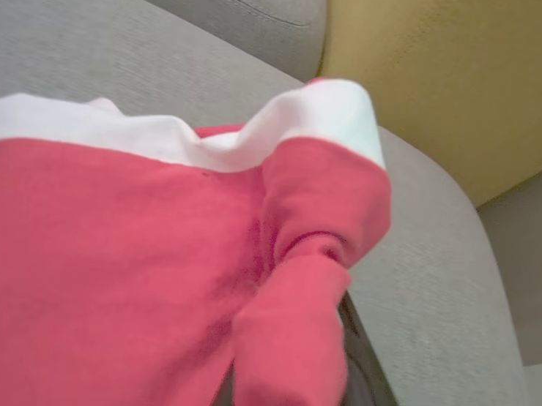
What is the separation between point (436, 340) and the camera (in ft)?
0.714

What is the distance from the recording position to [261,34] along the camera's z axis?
1.355 ft

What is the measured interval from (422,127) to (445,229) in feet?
0.501

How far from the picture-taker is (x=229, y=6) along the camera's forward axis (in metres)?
0.395

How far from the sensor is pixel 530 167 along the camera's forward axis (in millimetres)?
444

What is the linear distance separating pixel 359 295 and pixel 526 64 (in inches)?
11.81

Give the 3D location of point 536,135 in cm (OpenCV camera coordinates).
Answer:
(30.6, -7.9, 40.5)

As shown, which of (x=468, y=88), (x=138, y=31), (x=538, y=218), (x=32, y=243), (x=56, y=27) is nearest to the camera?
(x=32, y=243)

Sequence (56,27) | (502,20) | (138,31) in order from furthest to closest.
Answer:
(502,20), (138,31), (56,27)

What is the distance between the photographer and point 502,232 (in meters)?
0.502

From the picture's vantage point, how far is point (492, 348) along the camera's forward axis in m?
0.249

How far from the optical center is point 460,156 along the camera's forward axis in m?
0.440

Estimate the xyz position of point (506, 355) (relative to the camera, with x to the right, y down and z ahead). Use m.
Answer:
(0.186, 0.119, 0.256)

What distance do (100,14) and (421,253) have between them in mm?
265

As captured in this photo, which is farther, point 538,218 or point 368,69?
point 538,218

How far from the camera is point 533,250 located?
45.4cm

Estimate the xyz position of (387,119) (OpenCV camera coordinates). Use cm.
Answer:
(13.2, -9.4, 41.6)

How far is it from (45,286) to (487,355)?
274mm

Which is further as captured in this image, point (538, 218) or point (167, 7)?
point (538, 218)

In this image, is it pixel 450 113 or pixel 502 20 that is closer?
pixel 502 20

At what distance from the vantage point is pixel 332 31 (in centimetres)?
48.4

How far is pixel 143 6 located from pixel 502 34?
29.9 cm

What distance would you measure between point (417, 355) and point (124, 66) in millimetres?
240
